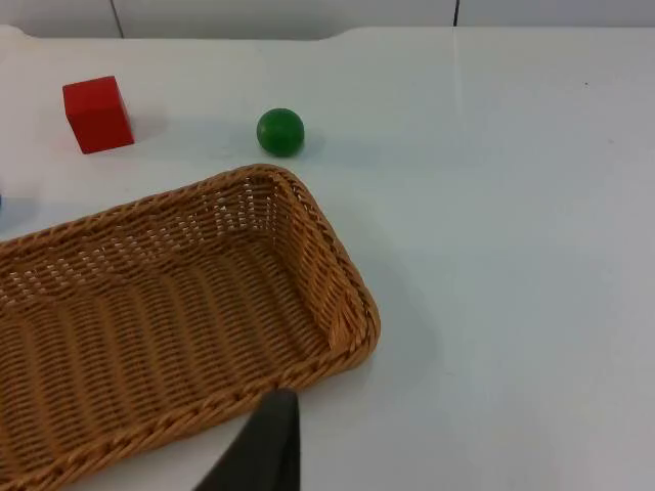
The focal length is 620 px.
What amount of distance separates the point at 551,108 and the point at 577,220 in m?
0.156

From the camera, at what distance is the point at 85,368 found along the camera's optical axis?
0.436 metres

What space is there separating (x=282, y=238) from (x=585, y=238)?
24.8 centimetres

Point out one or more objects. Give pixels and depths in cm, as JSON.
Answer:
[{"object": "basket", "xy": [338, 266], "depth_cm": 42.0}, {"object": "ball", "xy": [278, 132], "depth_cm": 57.2}]

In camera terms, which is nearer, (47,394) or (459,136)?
(47,394)

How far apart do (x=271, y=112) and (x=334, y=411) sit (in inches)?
11.60

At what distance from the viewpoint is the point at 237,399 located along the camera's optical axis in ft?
1.214

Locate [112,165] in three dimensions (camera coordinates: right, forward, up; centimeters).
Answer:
(-20.3, 59.5, 9.3)

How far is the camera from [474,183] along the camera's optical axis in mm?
563

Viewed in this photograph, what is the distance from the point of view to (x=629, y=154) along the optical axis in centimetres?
58.1

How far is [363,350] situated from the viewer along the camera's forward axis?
382 mm

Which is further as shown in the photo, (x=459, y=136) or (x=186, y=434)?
(x=459, y=136)

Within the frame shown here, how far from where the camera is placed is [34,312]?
0.469 meters

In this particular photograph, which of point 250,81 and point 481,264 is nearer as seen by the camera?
point 481,264

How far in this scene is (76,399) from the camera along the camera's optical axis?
422 millimetres

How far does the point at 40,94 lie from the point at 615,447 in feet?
2.089

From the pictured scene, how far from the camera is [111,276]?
47.9cm

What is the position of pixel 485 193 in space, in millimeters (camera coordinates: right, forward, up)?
(141, 554, 61)
